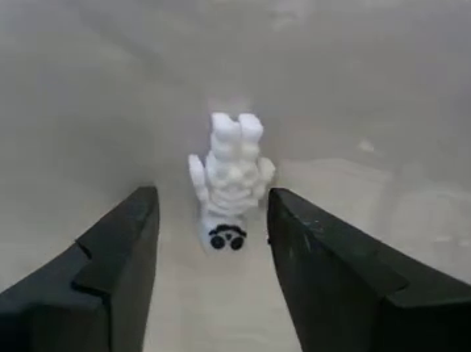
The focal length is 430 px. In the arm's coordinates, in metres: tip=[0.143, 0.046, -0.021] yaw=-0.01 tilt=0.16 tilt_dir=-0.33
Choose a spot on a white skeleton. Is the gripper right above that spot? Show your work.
White skeleton: pixel (232, 179)
Where the gripper would land: (222, 212)
Error right in the picture ≈ 0.000 m
Error up in the picture ≈ 0.014 m
Picture right, in the arm's axes = (cos(yaw), sin(yaw)) = (cos(-0.01), sin(-0.01)) = (1.000, -0.010)
Picture up, in the arm's axes = (-sin(yaw), cos(yaw)) = (0.010, 1.000)
Move = error right × picture right + error up × picture up = 0.000 × (1.000, -0.010) + 0.014 × (0.010, 1.000) = (0.000, 0.014) m
Target = tip + move = (0.143, 0.046) + (0.000, 0.014) = (0.143, 0.060) m
Distance to move = √(0.000² + 0.014²) = 0.014 m
Lined up (within 0.02 m)? 0.014 < 0.02, so yes
